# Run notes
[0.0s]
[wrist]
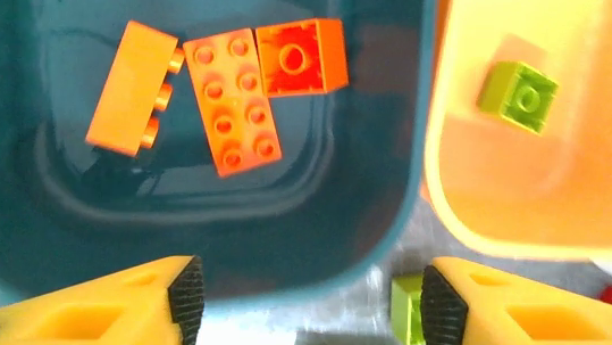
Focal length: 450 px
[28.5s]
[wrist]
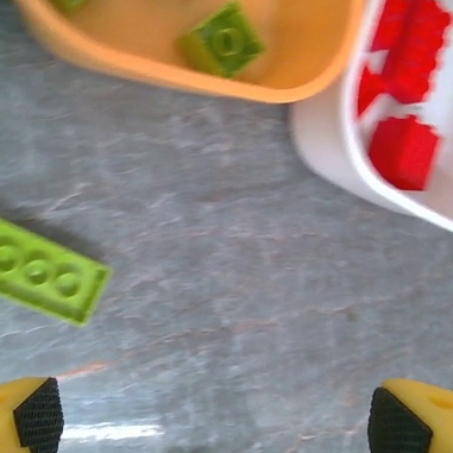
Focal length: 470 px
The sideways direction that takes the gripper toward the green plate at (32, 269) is left.
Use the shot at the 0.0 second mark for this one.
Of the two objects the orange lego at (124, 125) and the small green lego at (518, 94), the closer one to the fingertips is the orange lego.
